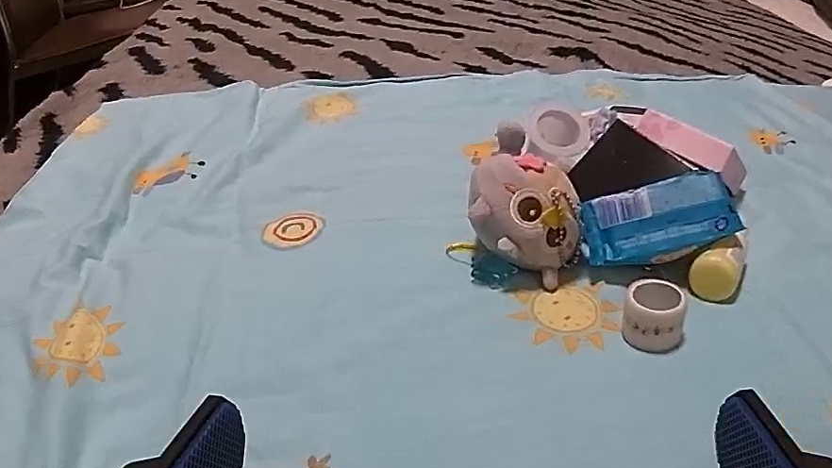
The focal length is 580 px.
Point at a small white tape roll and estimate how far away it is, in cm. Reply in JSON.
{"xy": [654, 315], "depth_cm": 28.5}
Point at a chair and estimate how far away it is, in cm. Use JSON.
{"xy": [41, 25], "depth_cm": 116.2}
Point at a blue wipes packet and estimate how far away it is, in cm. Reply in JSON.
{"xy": [661, 216], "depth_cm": 33.0}
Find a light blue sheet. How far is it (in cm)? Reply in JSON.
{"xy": [342, 364], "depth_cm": 28.1}
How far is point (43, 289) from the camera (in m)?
0.298
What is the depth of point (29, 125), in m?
0.491
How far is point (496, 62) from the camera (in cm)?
69.8
